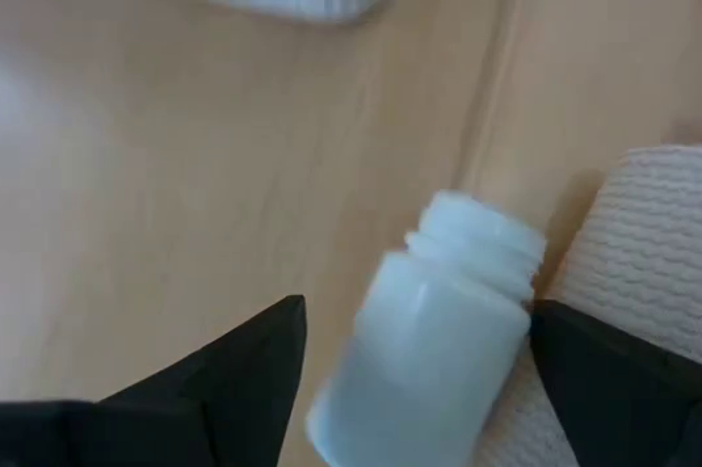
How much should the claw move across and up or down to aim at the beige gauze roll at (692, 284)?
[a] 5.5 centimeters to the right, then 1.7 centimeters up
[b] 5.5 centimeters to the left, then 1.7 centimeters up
[a] 5.5 centimeters to the right, then 1.7 centimeters up
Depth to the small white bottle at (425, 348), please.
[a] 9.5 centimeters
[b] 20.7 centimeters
[a] 9.5 centimeters
